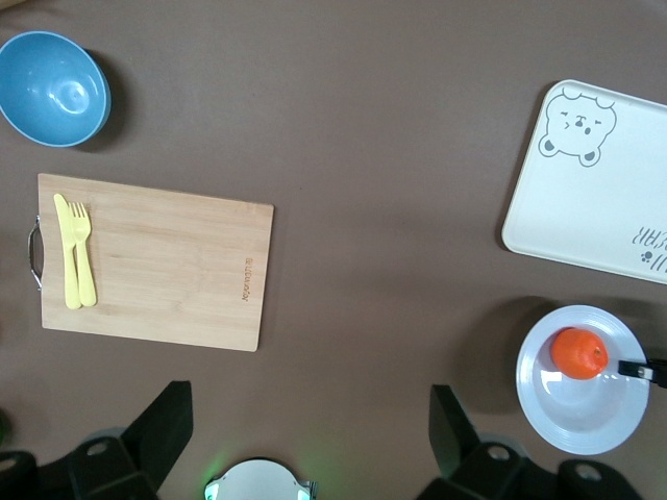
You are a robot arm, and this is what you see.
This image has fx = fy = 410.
Ignore everything else; how wide is the cutting board at pixel (179,259)? Give it in centimetres. Round it.

32 cm or so.

Camera-to-orange at pixel (579,356) range? Give it in centimetres. Round it.

It's 63 cm away.

